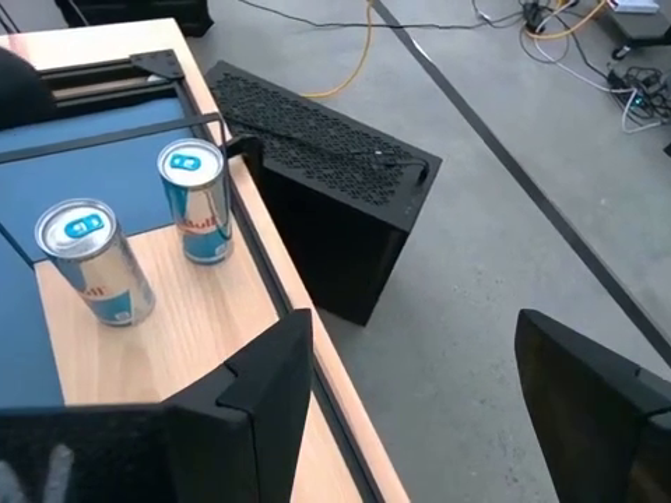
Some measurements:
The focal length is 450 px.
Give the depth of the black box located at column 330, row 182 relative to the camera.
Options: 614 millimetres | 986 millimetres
986 millimetres
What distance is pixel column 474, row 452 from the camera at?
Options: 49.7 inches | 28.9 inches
49.7 inches
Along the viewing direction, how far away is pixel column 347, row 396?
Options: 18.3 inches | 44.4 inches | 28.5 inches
18.3 inches
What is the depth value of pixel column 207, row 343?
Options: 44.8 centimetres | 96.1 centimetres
44.8 centimetres
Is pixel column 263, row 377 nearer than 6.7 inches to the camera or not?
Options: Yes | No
Yes
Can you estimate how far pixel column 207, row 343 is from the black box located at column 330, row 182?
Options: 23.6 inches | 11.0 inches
23.6 inches
